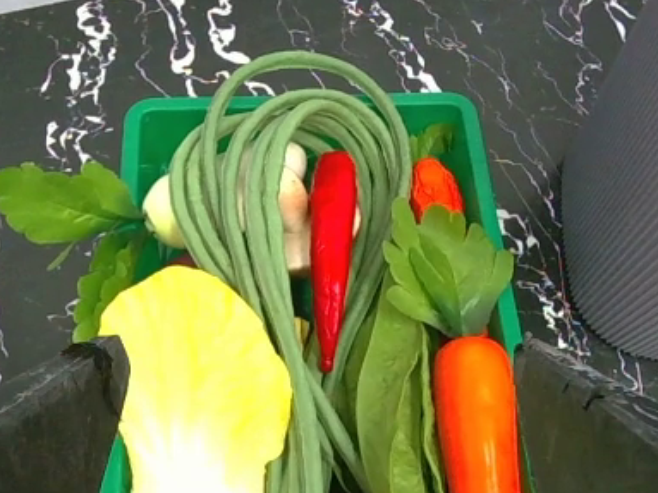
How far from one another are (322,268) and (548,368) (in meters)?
0.290

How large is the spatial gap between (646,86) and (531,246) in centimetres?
16.1

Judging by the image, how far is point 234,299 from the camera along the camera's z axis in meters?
0.344

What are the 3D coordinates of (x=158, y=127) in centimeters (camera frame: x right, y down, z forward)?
(-12.0, -8.3, 47.2)

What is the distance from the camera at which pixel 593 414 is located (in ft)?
0.337

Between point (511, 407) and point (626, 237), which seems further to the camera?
point (626, 237)

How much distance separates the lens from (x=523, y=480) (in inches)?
14.34

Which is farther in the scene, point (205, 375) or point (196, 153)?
point (196, 153)

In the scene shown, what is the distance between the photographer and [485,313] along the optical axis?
16.16 inches

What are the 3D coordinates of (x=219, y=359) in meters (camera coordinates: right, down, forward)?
(-0.056, 0.058, 0.339)

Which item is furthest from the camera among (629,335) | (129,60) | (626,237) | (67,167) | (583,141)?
(129,60)

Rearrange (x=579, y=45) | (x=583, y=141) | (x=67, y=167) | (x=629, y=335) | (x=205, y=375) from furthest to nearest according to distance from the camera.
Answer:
(x=579, y=45) > (x=67, y=167) > (x=583, y=141) > (x=629, y=335) > (x=205, y=375)

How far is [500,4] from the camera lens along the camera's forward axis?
2.033ft

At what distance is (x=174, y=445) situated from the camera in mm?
339

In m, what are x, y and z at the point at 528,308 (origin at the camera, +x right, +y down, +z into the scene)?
(0.144, 0.045, 0.483)

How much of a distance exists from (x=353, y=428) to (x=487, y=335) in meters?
0.100

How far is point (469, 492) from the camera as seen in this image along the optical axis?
0.354 metres

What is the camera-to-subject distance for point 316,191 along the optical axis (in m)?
0.444

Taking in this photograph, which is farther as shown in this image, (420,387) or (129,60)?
(129,60)

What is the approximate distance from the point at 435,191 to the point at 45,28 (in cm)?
36.8

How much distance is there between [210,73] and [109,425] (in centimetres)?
46.9

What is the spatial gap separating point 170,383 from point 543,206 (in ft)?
1.066

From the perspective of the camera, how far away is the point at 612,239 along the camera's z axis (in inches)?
16.52
